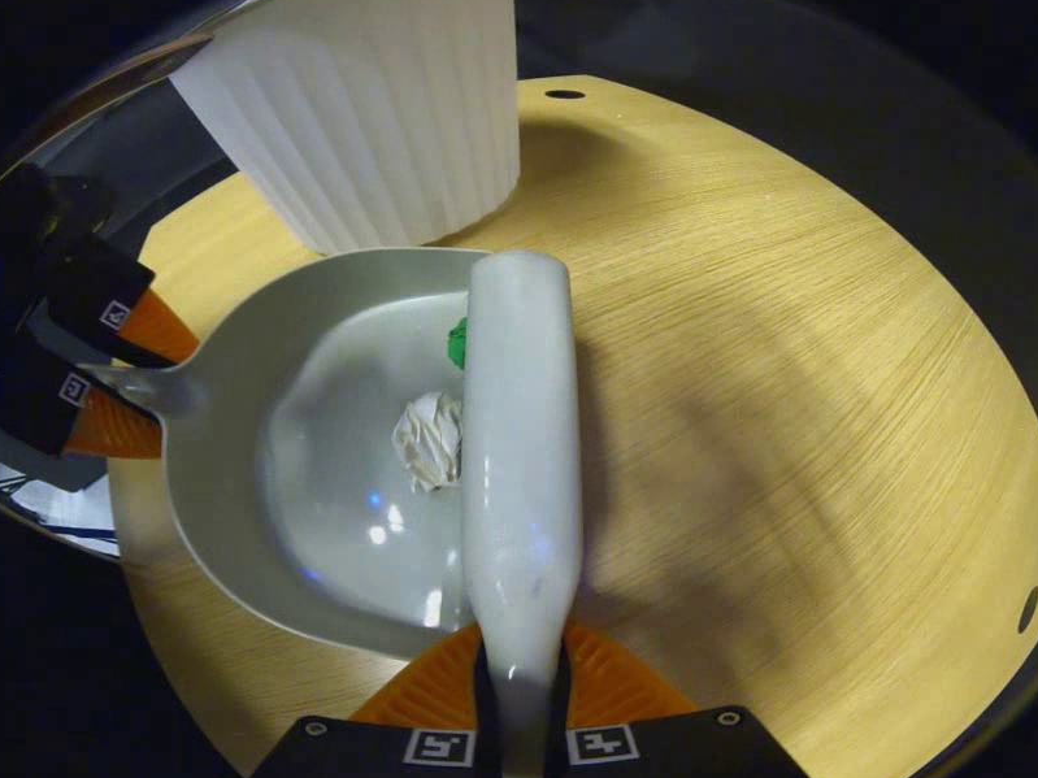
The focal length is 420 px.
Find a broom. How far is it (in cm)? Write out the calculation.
Location: (520, 443)
Edges: (463, 568), (581, 566)
Apparent size = √((581 - 463)² + (568 - 566)²) = 118 px
Actual size ≈ 3.5 cm
Distance = focal length · actual size / apparent size = 420 · 3.5 / 118 = 12.5 cm
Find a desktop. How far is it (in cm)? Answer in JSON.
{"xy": [778, 416], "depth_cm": 21.5}
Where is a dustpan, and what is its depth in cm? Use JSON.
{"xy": [308, 482], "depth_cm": 20.8}
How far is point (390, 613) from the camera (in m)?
0.185
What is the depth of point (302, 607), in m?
0.168
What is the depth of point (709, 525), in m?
0.200
